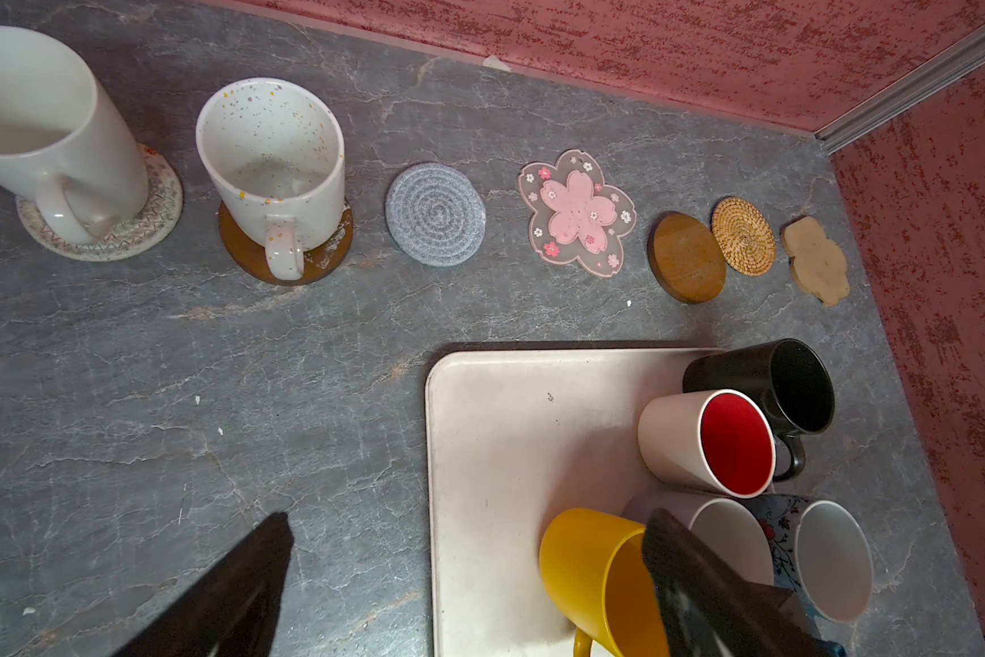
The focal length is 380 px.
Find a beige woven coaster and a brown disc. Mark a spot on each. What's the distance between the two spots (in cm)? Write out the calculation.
Beige woven coaster: at (740, 228), depth ~ 52.1 cm
Brown disc: at (684, 250), depth ~ 47.2 cm
Offset across the image ~ 11.1 cm
Depth offset = 52.1 - 47.2 = 4.9 cm
Total distance = sqrt(offset across the image**2 + depth offset**2) = sqrt(11.1**2 + 4.9**2) = 12.1 cm
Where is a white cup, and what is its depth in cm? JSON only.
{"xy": [24, 115], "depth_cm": 25.6}
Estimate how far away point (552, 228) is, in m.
0.432
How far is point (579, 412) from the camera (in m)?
0.384
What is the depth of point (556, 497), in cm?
35.5
